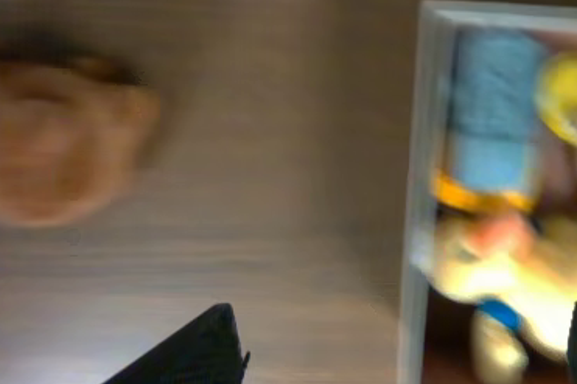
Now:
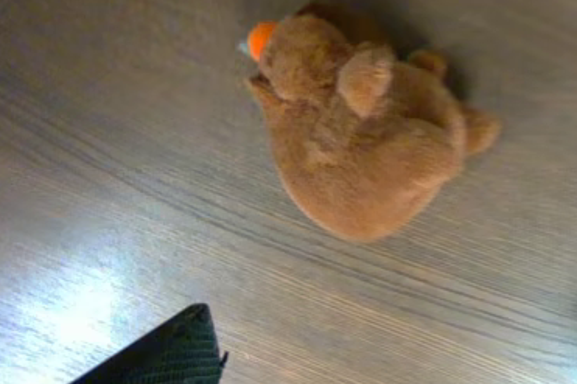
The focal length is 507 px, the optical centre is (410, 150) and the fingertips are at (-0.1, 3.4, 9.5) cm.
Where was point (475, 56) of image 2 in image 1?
[133, 51]
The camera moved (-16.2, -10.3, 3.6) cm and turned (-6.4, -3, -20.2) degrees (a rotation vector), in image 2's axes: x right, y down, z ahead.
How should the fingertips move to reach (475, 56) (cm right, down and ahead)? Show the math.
Same point in image 1: (133, 51)
Lens distortion: small
Without the rotation = (133, 51) rotated by (6.4, 3, 20.2) degrees = (217, -92)
Disparity in x = 217 − 475 = -258 px
Pixels from centre = 217 − 410 = -193 px
Depth = (focal length × move right − pixels from centre × move ahead) / disparity = (507 × (-16.2) − (-193) × 3.6) / (-258) = (-8213.4 − (-694.8)) / (-258) = -7518.6 / (-258) = 29.1 cm
Right of the camera = (x − centre x) × depth / focal length = (475 − 410) × 29.1 / 507 = 3.7 cm
Down from the camera = (y − centre y) × depth / focal length = (56 − 150) × 29.1 / 507 = -5.4 cm
From the fingertips = (right, down, depth) − fingertips = (3.7, -5.4, 29.1) − (-0.1, 3.4, 9.5) = (3.8, -8.8, 19.6) cm
Between the fingers? no
